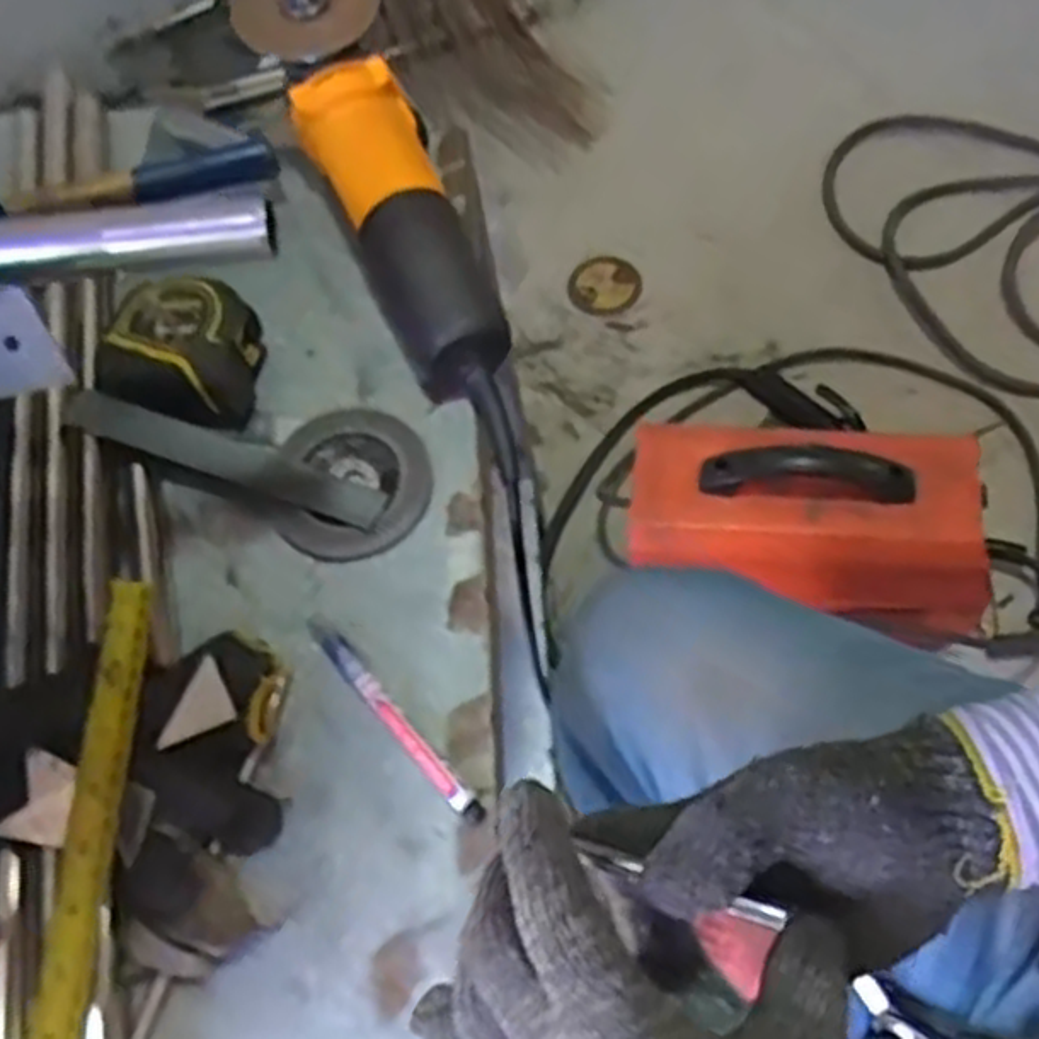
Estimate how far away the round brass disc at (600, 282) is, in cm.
136.4
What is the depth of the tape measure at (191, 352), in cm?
62.5
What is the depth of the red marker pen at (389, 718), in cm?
54.8
